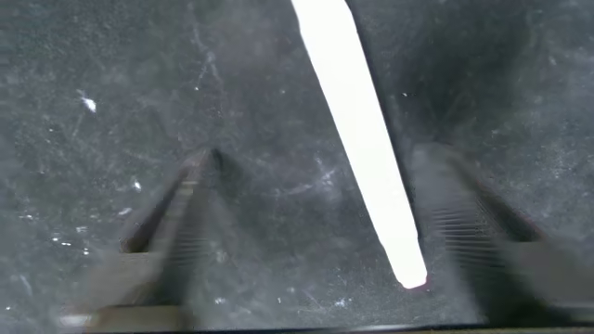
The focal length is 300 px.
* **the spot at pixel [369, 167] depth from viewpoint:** 4.8 inches
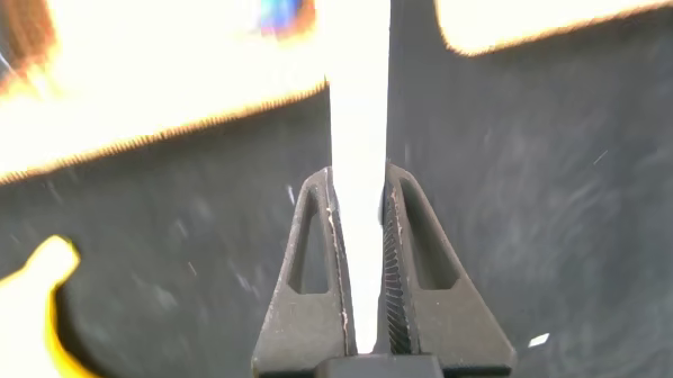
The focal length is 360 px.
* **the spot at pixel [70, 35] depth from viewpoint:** 8.7 inches
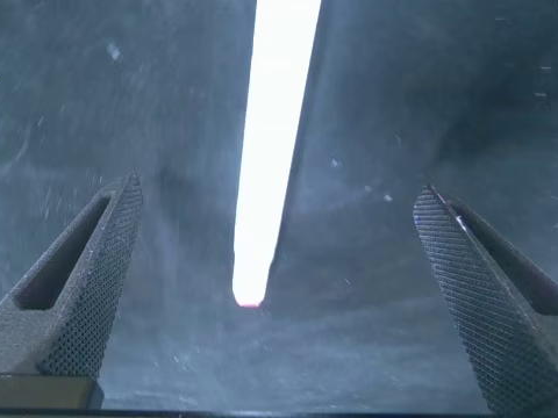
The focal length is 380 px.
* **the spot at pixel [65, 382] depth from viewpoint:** 2.3 inches
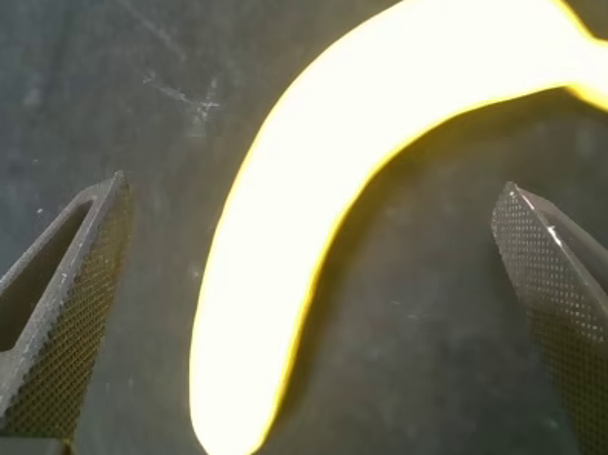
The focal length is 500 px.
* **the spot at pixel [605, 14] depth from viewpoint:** 5.7 inches
